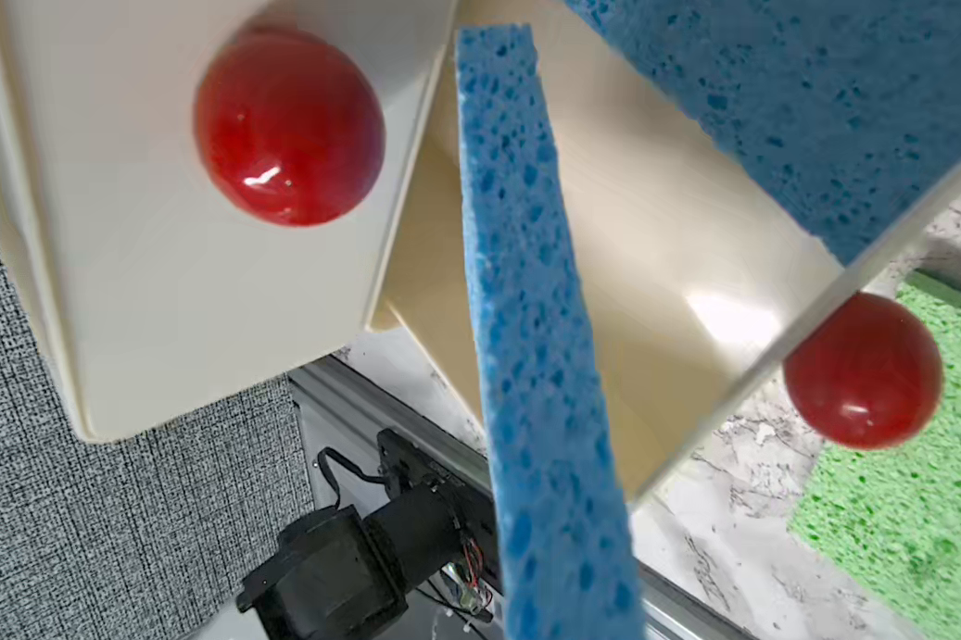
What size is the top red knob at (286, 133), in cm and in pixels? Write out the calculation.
True size ≈ 2.9 cm
Opposite edges: (247, 213), (331, 45)
Size in the image = sqrt((331 - 247)^2 + (213 - 45)^2) = 188 px
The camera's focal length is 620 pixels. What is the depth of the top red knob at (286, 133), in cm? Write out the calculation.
Depth = focal length * true size / size in the image = 620 * 2.9 / 188 = 9.6 cm
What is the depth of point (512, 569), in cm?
7.9
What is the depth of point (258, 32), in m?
0.104
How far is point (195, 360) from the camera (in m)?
0.151
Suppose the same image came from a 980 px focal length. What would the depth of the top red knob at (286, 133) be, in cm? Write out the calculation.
Depth = focal length * true size / size in the image = 980 * 2.9 / 188 = 15.1 cm
